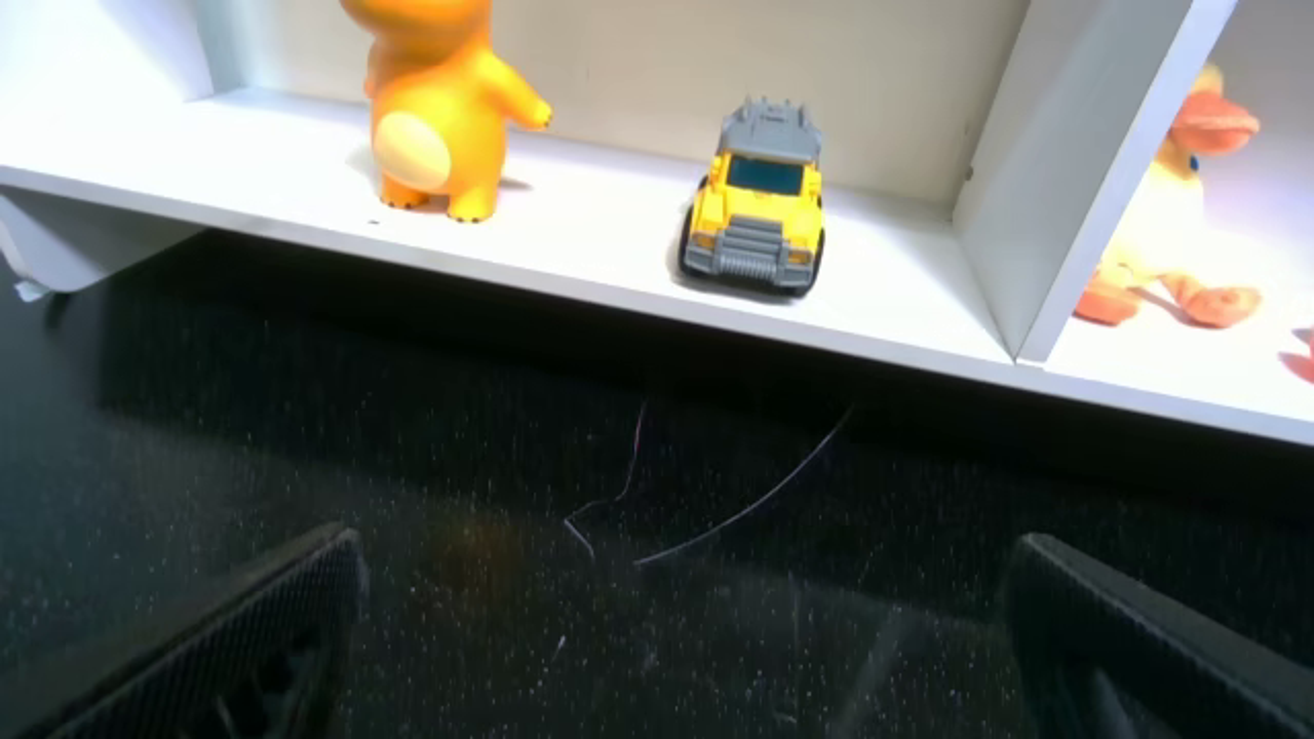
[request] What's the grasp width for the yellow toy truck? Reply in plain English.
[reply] Around 2.1 inches across.
